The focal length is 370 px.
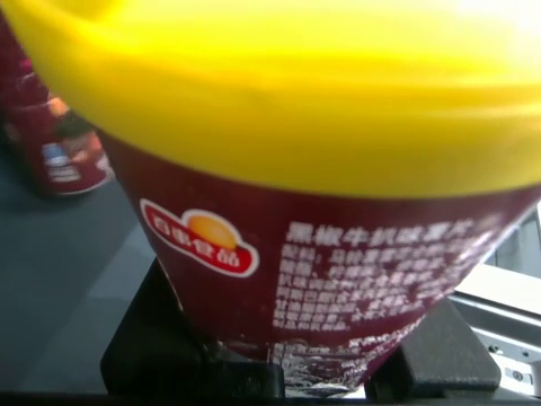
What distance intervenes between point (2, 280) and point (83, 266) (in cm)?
5.3

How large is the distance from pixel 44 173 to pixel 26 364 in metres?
0.135

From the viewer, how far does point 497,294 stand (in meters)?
0.502

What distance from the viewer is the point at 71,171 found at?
27.0 cm

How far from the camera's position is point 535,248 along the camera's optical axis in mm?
566

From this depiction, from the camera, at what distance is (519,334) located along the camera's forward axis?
1.618ft

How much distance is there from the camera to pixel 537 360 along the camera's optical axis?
1.561 feet

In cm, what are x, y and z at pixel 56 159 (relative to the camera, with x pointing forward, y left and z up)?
(26.1, 15.7, 3.2)

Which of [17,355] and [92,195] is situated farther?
[92,195]

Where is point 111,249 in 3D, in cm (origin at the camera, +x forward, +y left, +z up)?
(27.9, 12.4, -3.6)

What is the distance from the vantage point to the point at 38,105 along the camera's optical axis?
232 millimetres

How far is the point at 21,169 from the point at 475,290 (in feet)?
1.783

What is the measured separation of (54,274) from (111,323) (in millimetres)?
57

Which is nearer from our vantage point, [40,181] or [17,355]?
[17,355]

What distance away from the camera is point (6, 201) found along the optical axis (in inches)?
11.19

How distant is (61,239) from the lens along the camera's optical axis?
27.4cm

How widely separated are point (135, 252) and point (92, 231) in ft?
0.129

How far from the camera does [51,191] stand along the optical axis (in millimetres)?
283

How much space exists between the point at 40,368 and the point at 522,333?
0.548 m

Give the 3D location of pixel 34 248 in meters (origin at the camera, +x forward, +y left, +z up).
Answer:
(0.264, 0.177, -0.034)
